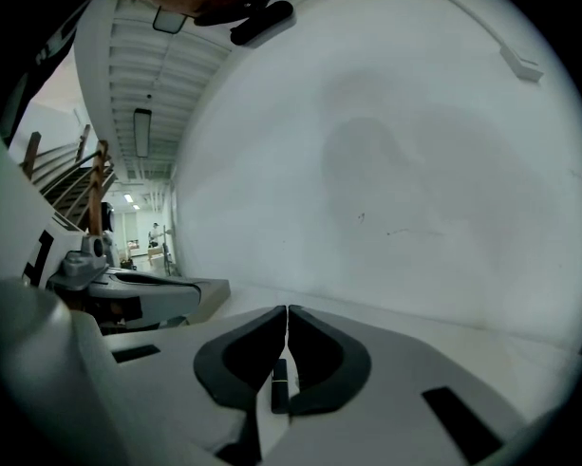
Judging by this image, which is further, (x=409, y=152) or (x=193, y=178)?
(x=193, y=178)

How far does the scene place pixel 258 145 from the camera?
517 mm

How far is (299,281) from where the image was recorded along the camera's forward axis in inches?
17.44

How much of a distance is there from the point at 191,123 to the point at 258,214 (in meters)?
2.023

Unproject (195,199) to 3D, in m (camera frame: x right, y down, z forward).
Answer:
(-0.898, -0.312, 1.167)

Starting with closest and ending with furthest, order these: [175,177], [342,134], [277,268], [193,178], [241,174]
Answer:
1. [342,134]
2. [277,268]
3. [241,174]
4. [193,178]
5. [175,177]

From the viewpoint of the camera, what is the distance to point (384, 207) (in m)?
0.273

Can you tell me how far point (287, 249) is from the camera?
465 millimetres

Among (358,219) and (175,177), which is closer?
(358,219)

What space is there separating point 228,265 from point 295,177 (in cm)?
64.1

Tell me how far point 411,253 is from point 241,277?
70.3 cm

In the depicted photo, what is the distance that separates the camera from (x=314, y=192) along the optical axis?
380 mm

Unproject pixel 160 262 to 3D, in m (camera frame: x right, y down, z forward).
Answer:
(-3.410, 0.779, 2.919)

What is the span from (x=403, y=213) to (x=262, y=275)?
523mm

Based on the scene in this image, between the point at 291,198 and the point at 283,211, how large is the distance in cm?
5.0

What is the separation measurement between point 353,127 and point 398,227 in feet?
0.851

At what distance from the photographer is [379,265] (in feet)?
0.947

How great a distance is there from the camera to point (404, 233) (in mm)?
251

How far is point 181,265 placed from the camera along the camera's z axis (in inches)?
86.47

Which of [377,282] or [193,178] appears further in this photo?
[193,178]

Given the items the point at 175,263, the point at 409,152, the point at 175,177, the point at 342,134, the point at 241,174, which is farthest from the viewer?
the point at 175,263

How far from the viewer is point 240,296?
41.4 centimetres

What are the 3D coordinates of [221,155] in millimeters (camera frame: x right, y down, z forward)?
(-416, -470, 744)
